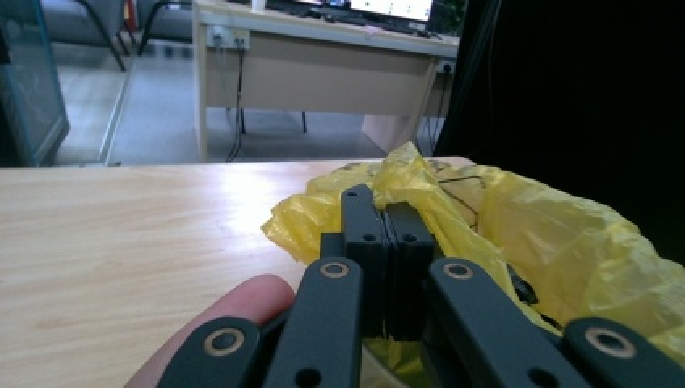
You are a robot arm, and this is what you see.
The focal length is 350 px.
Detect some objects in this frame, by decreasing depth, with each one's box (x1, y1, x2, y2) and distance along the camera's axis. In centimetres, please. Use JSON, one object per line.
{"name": "gray chair", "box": [42, 0, 129, 71], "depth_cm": 240.2}
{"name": "black keyboard", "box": [336, 16, 414, 34], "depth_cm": 174.5}
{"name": "white desk", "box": [194, 0, 459, 160], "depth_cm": 157.1}

